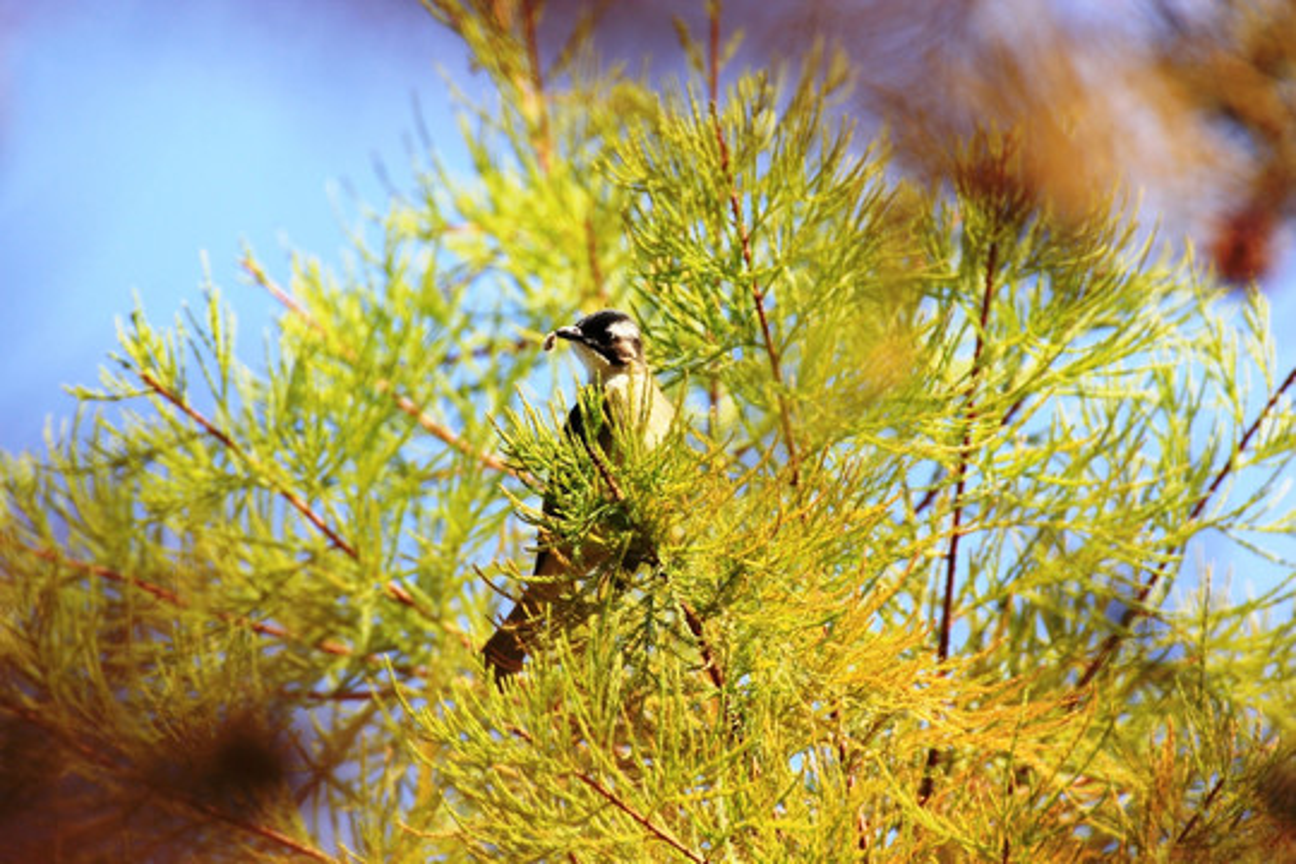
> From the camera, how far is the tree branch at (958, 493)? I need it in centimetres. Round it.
95
